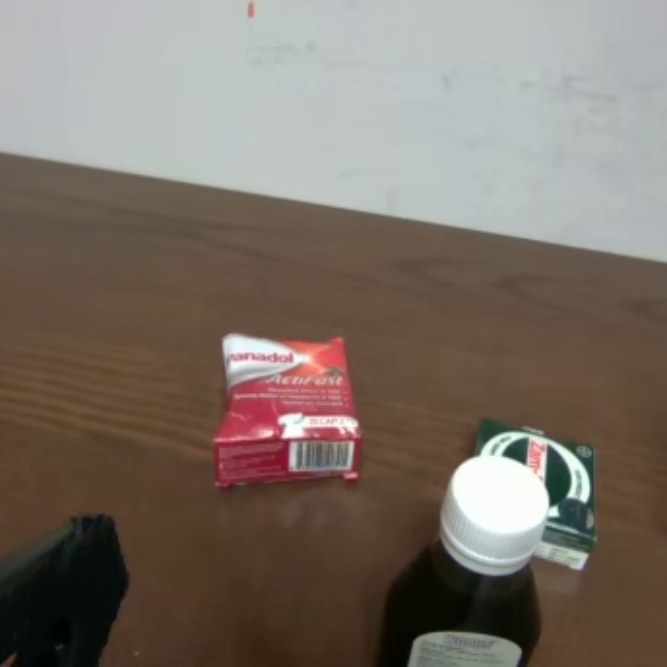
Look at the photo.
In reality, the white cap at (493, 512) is 1.1 inches wide.
